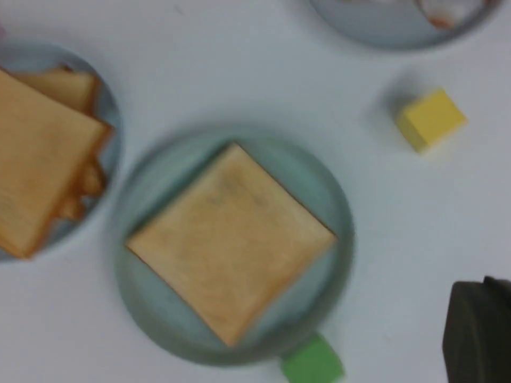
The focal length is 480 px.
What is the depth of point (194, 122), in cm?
39.3
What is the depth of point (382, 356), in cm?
37.2
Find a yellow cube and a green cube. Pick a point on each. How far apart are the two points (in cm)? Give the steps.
Yellow cube: at (430, 119), depth ≈ 35.6 cm
Green cube: at (312, 364), depth ≈ 33.8 cm
Difference in the image plane ≈ 19.6 cm
Depth difference = 35.6 - 33.8 = 1.8 cm
Straight-line distance = sqrt(difference in the image plane^2 + depth difference^2) = sqrt(19.6^2 + 1.8^2) = 19.7 cm
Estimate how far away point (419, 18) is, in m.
0.398
